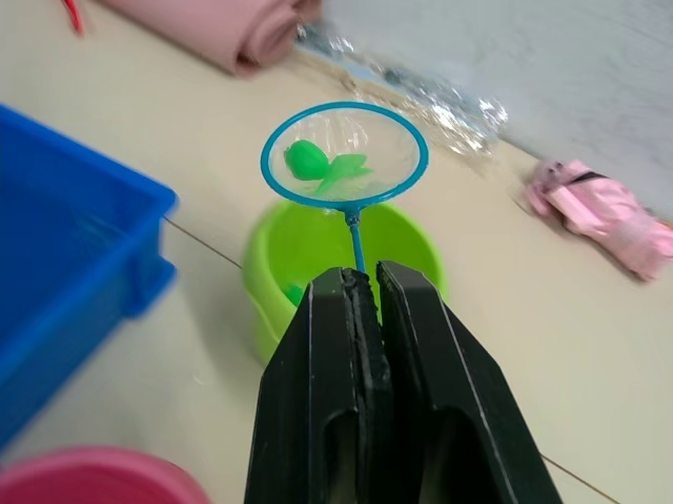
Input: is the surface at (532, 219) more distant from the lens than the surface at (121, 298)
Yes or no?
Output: yes
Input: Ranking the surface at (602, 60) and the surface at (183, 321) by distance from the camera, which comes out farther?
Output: the surface at (602, 60)
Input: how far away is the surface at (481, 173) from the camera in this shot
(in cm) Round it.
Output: roughly 51 cm
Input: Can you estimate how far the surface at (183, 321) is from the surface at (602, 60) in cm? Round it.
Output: roughly 54 cm
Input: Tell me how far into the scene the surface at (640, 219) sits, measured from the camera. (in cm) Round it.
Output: roughly 45 cm
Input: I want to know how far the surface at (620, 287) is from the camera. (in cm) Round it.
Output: roughly 44 cm
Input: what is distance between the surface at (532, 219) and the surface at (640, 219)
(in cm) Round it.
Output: roughly 11 cm
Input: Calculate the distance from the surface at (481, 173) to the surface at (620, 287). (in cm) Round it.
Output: roughly 20 cm
